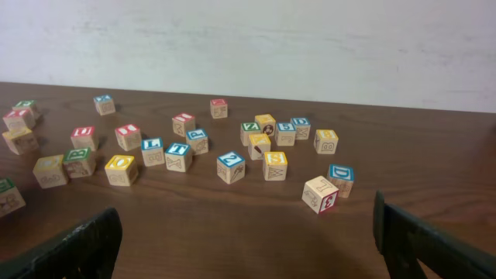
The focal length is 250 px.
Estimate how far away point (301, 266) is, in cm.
25.4
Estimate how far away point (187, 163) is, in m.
0.372
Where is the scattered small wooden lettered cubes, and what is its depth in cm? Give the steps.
Position in the image: (274, 164)
Endpoints: (275, 151), (275, 180)
Apparent size = 180 - 151 = 29 px
Physical size: about 4.2 cm
Distance from the camera = focal length * physical size / apparent size = 250 * 4.2 / 29 = 36.2 cm
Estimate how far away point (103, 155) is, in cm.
40.0
